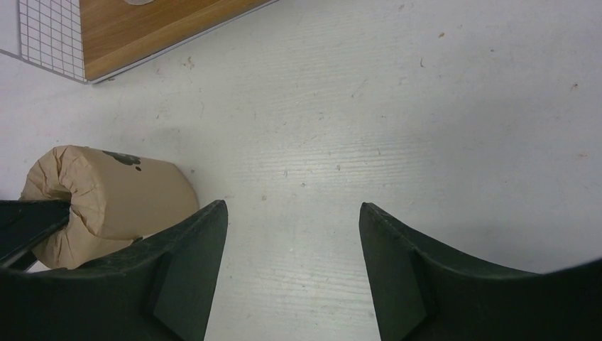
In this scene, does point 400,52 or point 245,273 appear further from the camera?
point 245,273

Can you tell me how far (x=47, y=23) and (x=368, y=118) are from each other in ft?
1.456

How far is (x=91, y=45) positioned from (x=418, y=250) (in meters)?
0.479

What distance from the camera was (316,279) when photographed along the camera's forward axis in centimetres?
28.6

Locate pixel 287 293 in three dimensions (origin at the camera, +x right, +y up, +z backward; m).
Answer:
(-0.010, -0.118, -0.294)

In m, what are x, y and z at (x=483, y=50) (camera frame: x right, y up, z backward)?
(0.155, 0.100, -0.255)

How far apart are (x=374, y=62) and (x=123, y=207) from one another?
254 mm

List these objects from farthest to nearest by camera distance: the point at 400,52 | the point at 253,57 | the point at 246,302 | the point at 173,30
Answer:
the point at 173,30 > the point at 253,57 > the point at 246,302 > the point at 400,52

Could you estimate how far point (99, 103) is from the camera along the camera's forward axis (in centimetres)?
40.9

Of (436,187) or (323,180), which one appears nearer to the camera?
(436,187)

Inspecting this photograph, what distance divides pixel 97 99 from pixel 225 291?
309mm

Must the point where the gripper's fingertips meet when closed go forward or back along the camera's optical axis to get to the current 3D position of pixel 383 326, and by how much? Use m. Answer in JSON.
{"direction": "back", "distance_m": 0.040}

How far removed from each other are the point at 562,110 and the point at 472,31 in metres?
0.094

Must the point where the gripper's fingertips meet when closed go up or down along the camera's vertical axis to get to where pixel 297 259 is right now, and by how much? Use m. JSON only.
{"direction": "down", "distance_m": 0.067}

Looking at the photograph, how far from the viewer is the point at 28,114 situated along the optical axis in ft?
1.508

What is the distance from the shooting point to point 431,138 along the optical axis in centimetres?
26.2

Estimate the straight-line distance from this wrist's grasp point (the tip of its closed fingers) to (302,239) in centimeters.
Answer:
15.3

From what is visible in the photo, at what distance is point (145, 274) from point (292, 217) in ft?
0.766

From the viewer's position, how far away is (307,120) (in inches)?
11.97

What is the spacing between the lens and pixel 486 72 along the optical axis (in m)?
0.252

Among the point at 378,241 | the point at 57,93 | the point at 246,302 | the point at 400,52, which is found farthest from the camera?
the point at 57,93

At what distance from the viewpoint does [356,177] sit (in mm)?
282

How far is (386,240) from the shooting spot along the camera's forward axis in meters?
0.105

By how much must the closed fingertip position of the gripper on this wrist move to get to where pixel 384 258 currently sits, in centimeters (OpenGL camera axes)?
(3.3, -1.3, 4.1)

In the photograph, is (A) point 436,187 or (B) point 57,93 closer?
(A) point 436,187

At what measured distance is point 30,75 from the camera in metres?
0.466

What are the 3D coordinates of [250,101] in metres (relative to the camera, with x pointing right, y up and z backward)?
(-0.051, 0.073, -0.328)
